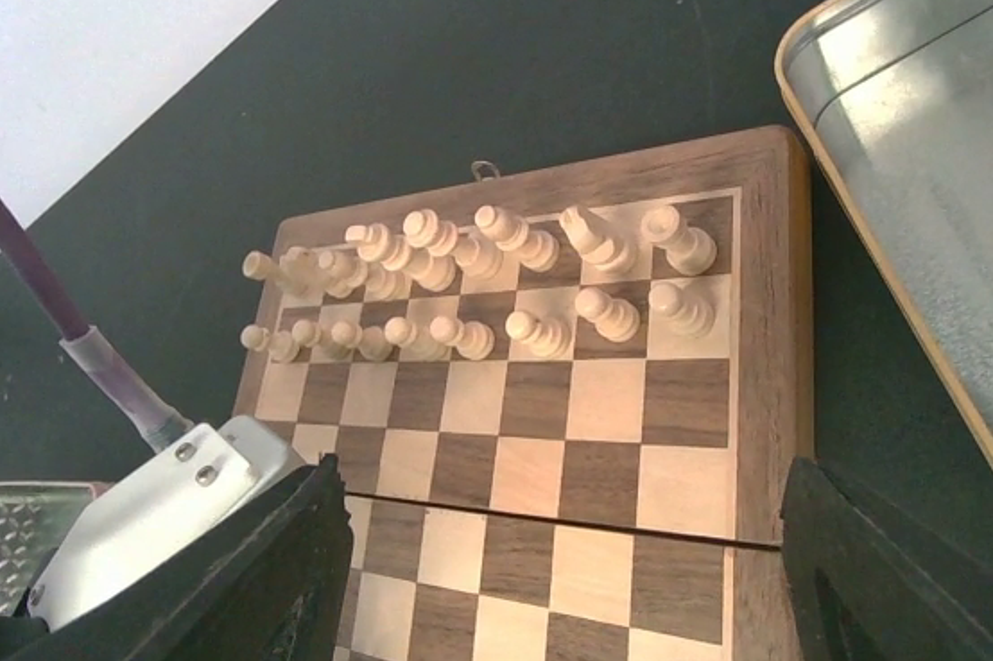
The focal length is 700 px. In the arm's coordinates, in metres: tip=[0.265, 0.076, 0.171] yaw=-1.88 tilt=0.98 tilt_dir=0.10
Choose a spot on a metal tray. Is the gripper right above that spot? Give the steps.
Metal tray: pixel (983, 185)
Spot straight below the gripper: (824, 536)
Gap right in the picture: about 0.067 m
Gap up in the picture: about 0.108 m
Picture right, in the arm's axes = (cos(yaw), sin(yaw)) = (cos(-1.88), sin(-1.88)) = (-0.304, -0.953)
Picture up, in the arm's axes = (-sin(yaw), cos(yaw)) = (0.953, -0.304)
Move = gap right * picture right + gap up * picture up = 0.067 * (-0.304, -0.953) + 0.108 * (0.953, -0.304) = (0.083, -0.097) m
Goal = tip + move = (0.265, 0.076) + (0.083, -0.097) = (0.348, -0.021) m
Length of the move = sqrt(0.083^2 + (-0.097)^2) = 0.128 m
Lined up (within 0.02 m)? 0.128 >= 0.02, so no
